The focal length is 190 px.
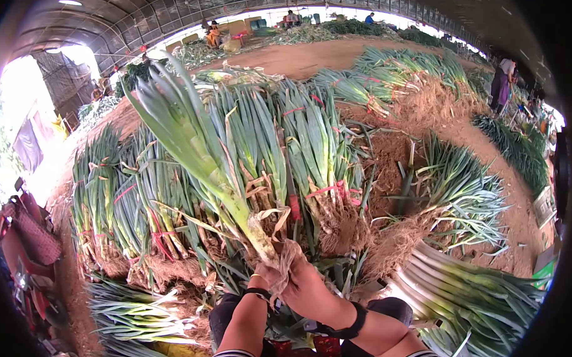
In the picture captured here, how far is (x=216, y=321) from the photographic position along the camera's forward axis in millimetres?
346

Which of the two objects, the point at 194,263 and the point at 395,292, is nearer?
the point at 395,292

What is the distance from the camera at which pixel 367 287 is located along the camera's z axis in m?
0.570

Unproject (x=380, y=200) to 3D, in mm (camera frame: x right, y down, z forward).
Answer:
(571, 135, 1051)

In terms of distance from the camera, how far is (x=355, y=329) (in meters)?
0.205

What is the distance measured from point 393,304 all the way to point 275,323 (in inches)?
20.21

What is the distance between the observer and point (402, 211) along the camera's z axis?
971 mm

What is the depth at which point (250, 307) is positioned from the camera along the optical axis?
13.69 inches

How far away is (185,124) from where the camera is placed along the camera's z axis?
0.286 m

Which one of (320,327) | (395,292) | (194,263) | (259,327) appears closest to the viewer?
(320,327)

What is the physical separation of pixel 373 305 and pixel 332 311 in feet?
0.839

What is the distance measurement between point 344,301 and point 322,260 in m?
0.542

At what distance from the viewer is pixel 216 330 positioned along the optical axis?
0.334 m

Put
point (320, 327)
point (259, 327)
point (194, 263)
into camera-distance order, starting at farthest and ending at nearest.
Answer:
1. point (194, 263)
2. point (259, 327)
3. point (320, 327)

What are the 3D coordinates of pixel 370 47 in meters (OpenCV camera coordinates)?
(1.083, -1.628, 1.819)

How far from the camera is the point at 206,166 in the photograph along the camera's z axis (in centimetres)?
24.8

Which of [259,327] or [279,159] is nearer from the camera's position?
[259,327]

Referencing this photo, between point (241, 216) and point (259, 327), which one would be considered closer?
point (241, 216)

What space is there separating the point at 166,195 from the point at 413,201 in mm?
1380

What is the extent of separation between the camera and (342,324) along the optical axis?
0.662ft

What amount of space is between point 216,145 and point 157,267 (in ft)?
2.475

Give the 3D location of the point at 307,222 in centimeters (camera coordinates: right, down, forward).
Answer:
(9.3, 19.3, 81.7)

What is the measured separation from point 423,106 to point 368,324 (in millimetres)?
1941
